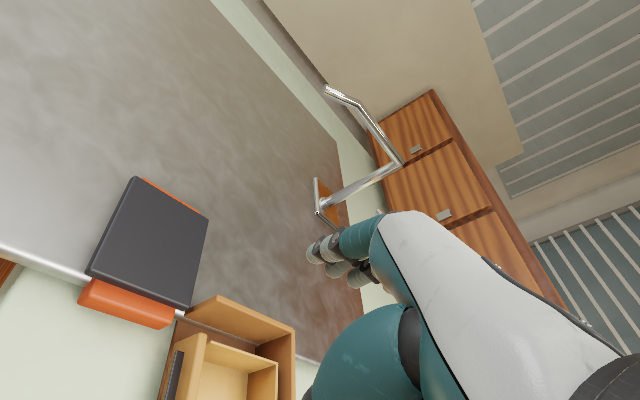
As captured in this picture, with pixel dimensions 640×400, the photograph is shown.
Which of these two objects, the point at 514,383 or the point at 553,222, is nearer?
the point at 514,383

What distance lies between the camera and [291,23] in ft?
5.375

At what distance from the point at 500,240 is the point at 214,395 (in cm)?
109.2

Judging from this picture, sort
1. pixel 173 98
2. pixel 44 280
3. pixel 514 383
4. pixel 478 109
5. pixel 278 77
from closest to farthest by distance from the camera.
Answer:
pixel 514 383
pixel 44 280
pixel 173 98
pixel 278 77
pixel 478 109

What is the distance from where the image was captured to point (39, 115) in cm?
42.7

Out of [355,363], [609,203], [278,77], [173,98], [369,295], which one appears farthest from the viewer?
[609,203]

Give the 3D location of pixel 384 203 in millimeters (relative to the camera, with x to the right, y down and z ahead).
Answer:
(345, 19, 1763)

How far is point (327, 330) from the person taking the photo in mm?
741

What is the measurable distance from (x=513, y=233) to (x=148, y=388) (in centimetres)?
122.1

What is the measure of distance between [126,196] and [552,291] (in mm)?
1191

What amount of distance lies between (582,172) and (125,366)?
3301mm

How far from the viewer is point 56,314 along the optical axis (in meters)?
0.362

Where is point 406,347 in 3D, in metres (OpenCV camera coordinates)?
(0.023, 0.040, 0.089)

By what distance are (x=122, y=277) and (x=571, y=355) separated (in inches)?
17.23

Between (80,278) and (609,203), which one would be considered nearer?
(80,278)

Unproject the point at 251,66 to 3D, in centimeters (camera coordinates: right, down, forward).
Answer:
(-22.4, -43.7, 107.7)

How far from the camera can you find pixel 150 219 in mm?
460

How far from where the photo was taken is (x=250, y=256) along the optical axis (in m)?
0.641

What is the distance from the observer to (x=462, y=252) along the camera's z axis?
0.104 m

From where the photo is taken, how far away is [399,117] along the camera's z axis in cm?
192.1

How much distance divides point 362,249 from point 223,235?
0.491 meters

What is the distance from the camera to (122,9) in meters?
0.666

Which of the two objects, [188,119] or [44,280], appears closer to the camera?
[44,280]
